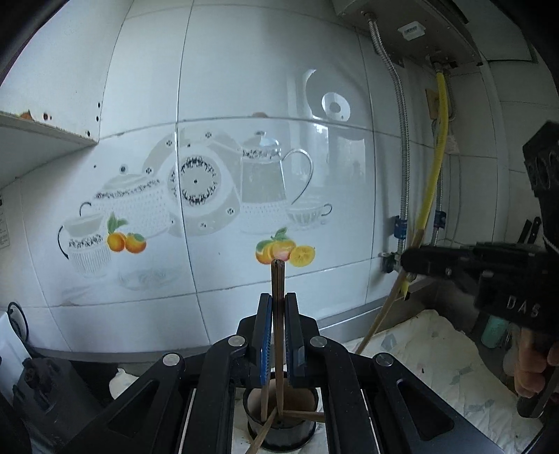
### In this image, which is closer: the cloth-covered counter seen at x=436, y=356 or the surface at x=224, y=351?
the surface at x=224, y=351

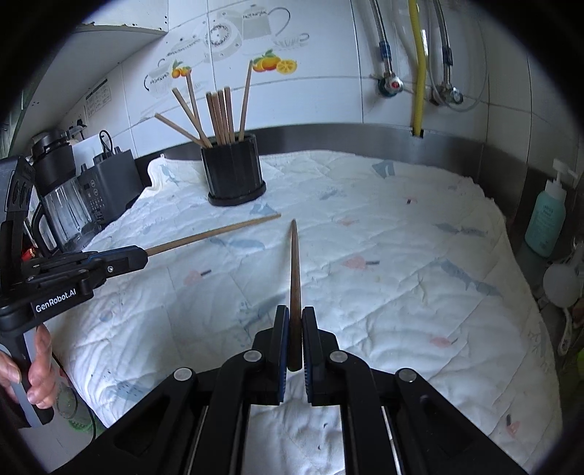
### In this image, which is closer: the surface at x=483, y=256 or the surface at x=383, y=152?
the surface at x=483, y=256

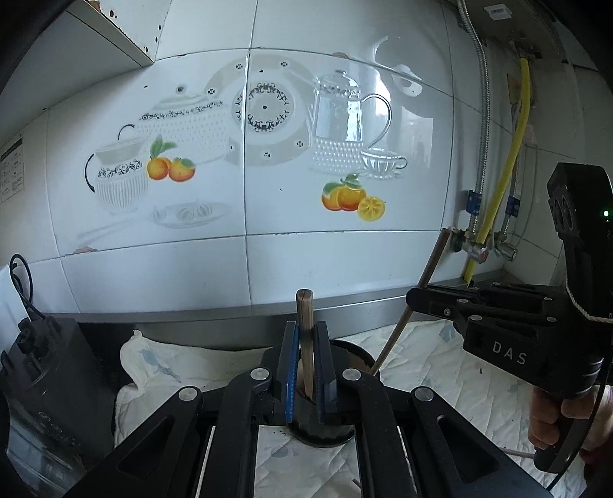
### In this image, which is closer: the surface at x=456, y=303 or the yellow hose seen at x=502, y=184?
the surface at x=456, y=303

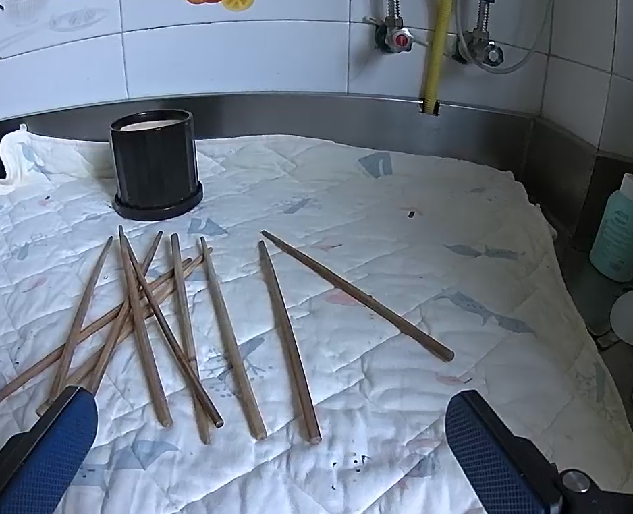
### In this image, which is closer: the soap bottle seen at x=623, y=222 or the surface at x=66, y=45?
the soap bottle seen at x=623, y=222

